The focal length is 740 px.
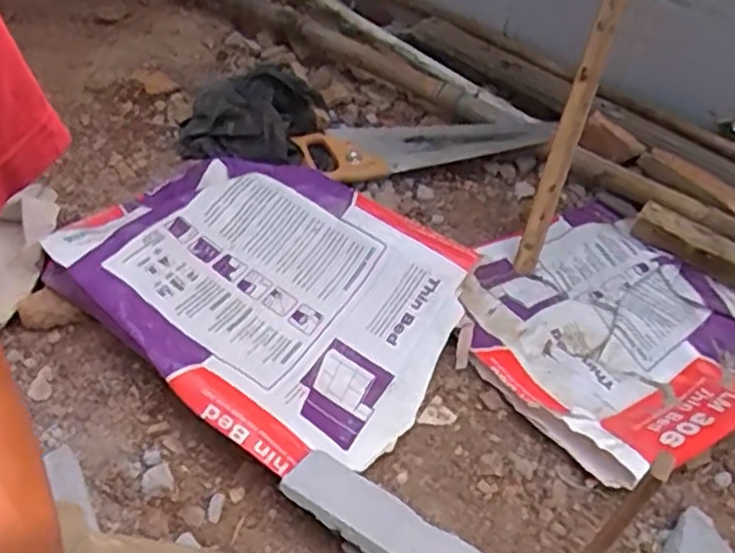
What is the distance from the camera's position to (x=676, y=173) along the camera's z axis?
3.816 feet

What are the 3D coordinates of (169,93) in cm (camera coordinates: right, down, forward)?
(-35.5, -32.6, 132.3)

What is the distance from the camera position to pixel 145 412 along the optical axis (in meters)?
0.902

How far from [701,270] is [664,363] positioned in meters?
0.176

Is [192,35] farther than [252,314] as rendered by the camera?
Yes

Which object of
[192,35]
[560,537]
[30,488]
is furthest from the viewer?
[192,35]

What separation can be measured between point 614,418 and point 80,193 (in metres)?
0.836

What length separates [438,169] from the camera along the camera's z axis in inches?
49.83

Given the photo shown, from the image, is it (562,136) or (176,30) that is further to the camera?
(176,30)

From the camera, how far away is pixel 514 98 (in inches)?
53.84

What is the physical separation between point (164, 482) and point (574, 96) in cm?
72.0

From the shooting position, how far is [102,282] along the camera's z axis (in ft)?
2.967

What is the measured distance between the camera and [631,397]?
0.962 m

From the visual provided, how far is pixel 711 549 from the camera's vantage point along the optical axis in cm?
81.0

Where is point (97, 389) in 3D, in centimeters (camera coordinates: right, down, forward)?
(-33.6, 14.1, 91.9)

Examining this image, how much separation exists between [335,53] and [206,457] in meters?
0.872

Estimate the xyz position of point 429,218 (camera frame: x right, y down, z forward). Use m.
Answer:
(0.098, -0.093, 1.174)

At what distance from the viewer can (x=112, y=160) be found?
1202 millimetres

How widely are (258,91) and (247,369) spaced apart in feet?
1.746

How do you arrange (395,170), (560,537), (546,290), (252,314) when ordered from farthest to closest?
(395,170), (546,290), (252,314), (560,537)

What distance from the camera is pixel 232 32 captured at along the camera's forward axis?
4.938ft

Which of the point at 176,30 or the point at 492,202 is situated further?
the point at 176,30

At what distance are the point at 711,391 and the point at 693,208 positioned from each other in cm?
29.8
